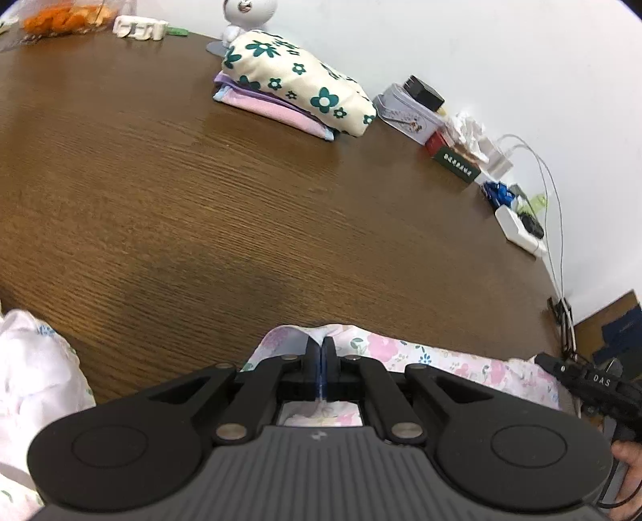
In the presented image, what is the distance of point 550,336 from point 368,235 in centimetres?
34.2

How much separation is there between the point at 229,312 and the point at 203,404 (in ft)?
0.283

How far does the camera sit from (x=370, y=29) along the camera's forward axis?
354 mm

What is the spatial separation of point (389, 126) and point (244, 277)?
15.35 inches

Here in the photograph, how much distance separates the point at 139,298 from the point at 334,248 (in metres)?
0.133

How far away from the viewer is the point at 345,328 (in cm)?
16.9

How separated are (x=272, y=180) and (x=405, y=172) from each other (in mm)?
200

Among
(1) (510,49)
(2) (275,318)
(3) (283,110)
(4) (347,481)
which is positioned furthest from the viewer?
(1) (510,49)

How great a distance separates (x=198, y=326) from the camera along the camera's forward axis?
0.138 metres

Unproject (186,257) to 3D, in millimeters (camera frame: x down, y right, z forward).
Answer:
(-9, -73, 153)

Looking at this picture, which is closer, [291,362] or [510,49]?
[291,362]

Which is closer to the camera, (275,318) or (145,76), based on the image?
(275,318)

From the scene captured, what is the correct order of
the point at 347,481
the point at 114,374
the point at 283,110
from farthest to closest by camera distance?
the point at 283,110 > the point at 114,374 > the point at 347,481

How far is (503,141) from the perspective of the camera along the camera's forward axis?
1.541ft

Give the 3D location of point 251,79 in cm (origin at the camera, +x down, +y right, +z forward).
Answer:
(-18.0, -6.4, 23.1)

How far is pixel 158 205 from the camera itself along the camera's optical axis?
16.0cm

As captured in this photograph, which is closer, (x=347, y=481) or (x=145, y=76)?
(x=347, y=481)

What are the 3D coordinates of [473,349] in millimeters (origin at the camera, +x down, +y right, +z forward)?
(67, 134, 233)

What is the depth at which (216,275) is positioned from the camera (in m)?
0.157

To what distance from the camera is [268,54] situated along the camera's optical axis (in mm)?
215

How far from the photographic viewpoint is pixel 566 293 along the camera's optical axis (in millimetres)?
769

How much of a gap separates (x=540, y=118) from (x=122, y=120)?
66.3cm

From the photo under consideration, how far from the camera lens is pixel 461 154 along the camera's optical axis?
0.437 m
